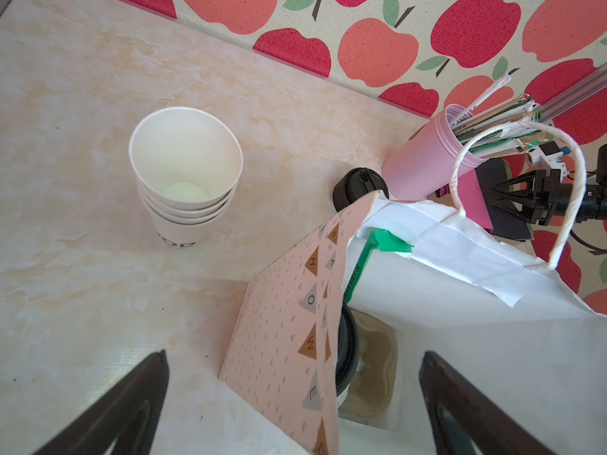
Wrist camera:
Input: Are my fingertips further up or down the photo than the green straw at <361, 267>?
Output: Down
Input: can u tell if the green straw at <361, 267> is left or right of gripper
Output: Right
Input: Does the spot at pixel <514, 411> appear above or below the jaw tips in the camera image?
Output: Below
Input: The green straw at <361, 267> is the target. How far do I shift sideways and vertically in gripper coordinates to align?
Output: Right: 4.9 centimeters, then down: 3.1 centimeters
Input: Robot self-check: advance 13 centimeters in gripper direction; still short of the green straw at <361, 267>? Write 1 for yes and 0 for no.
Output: 0
